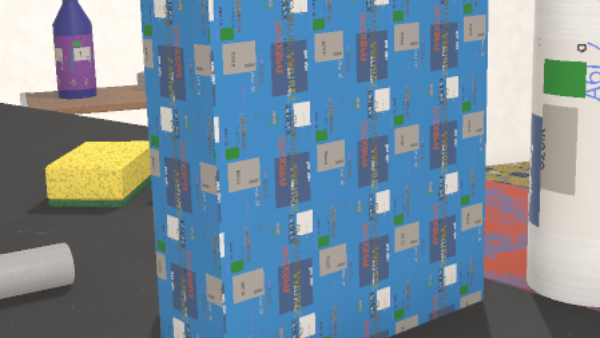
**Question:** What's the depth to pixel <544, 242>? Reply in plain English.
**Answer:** Along the camera's viewing axis, pixel <544, 242> is 546 mm out.

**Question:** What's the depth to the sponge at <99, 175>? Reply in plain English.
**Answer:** Along the camera's viewing axis, the sponge at <99, 175> is 761 mm out.

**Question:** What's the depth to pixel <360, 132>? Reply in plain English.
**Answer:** Along the camera's viewing axis, pixel <360, 132> is 463 mm out.

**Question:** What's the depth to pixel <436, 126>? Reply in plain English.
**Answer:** Along the camera's viewing axis, pixel <436, 126> is 499 mm out.

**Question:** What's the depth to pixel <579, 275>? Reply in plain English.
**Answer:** Along the camera's viewing axis, pixel <579, 275> is 534 mm out.

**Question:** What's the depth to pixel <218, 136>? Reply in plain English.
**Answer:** Along the camera's viewing axis, pixel <218, 136> is 406 mm out.

